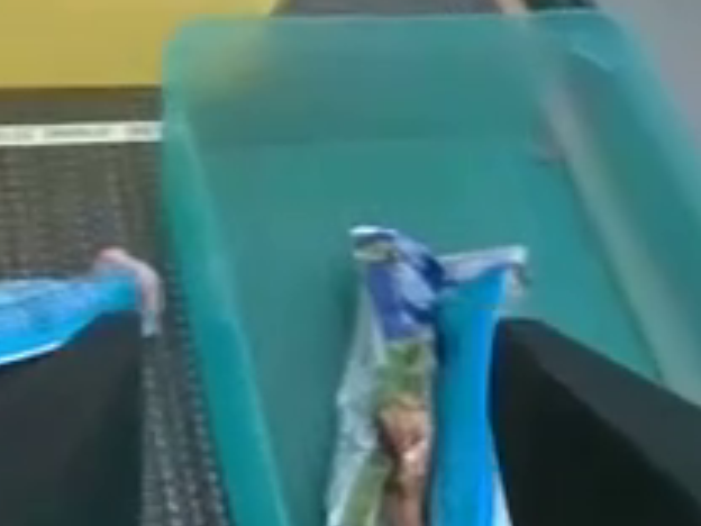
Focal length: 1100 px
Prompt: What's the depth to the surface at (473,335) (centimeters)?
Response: 38.0 centimeters

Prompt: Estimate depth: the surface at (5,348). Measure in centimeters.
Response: 33.0 centimeters

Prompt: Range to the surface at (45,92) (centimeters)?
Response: 41.4 centimeters

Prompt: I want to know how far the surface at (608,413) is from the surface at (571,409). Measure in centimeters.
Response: 0.4 centimeters

